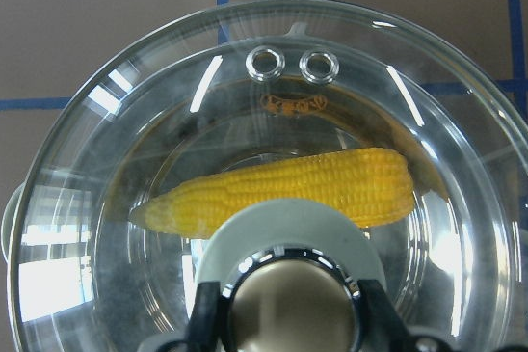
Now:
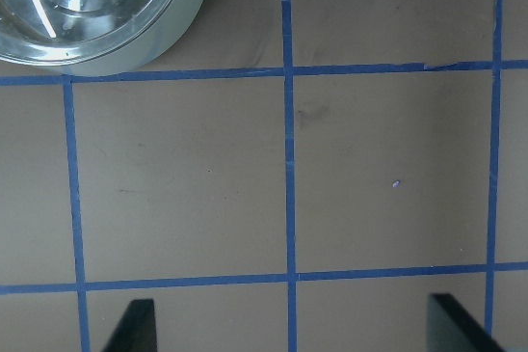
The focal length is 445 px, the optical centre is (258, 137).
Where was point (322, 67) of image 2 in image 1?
out of view
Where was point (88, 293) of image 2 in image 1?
out of view
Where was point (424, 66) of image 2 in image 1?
out of view
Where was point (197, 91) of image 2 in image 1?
out of view
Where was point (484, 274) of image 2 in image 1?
out of view
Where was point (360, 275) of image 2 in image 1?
out of view
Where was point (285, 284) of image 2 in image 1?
out of view
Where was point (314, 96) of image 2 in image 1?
out of view
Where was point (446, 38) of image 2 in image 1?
out of view
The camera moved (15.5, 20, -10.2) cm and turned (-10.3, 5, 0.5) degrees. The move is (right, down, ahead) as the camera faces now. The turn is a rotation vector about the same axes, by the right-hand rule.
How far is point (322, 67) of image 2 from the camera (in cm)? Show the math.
In image 1: out of view, so can't triangulate
Depth by eye ≈ 49.5 cm
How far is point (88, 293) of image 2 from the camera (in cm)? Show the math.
In image 1: out of view, so can't triangulate
Depth by eye ≈ 51.6 cm
